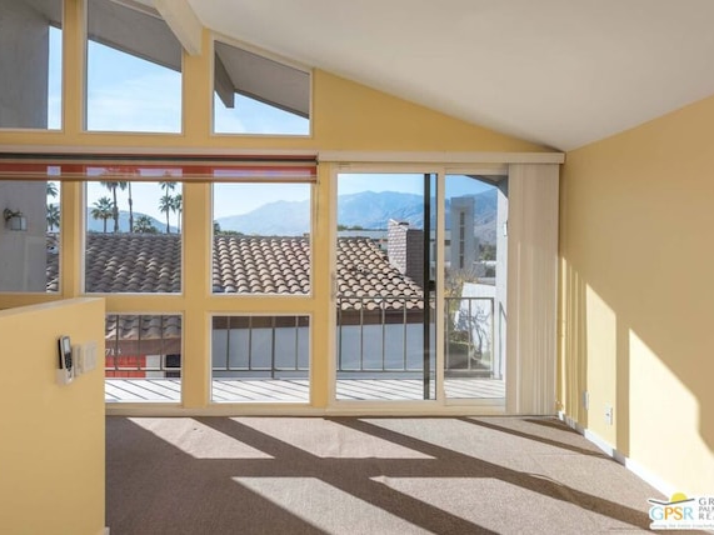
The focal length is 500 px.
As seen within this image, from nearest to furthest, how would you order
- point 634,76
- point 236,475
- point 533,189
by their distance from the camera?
point 634,76 < point 236,475 < point 533,189

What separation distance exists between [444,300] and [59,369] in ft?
9.13

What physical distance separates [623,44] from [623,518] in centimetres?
220

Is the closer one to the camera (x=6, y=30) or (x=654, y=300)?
(x=654, y=300)

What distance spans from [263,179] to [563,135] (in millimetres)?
2184

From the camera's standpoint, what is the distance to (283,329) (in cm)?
408

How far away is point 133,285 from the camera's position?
396cm

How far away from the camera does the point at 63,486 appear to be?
6.17 feet

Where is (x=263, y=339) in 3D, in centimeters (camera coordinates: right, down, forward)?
(-76, 59, 408)

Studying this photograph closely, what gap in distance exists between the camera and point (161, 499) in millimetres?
2566

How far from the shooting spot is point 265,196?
3954 millimetres

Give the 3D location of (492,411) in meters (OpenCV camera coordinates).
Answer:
(1.06, 1.13, 3.90)

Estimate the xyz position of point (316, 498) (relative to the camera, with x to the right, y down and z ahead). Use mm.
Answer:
(-206, 1189, 2575)

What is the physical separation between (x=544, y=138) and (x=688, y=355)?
1852mm

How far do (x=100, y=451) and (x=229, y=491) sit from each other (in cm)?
73

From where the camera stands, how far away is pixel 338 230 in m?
3.96

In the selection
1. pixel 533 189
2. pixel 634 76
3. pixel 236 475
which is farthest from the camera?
pixel 533 189

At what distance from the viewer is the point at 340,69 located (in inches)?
146

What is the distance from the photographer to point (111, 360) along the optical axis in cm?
415

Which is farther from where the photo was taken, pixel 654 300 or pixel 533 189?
pixel 533 189

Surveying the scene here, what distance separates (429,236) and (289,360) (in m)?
1.54

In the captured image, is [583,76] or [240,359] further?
[240,359]

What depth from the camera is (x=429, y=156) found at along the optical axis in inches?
151
